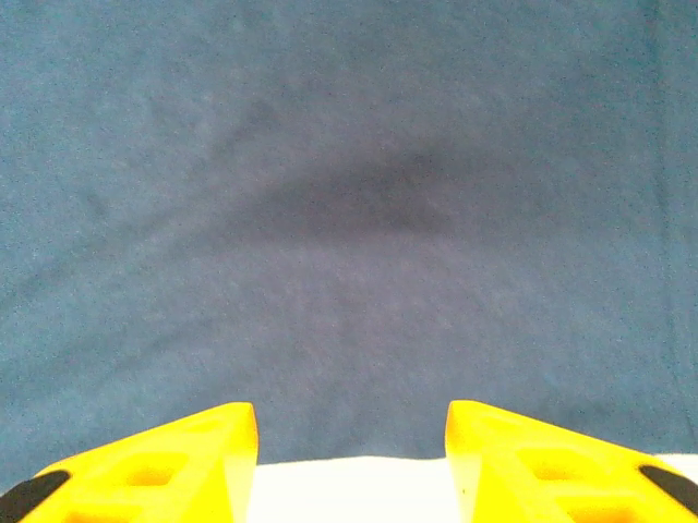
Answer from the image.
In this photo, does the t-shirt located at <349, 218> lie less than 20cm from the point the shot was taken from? yes
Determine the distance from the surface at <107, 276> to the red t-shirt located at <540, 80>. not in the image
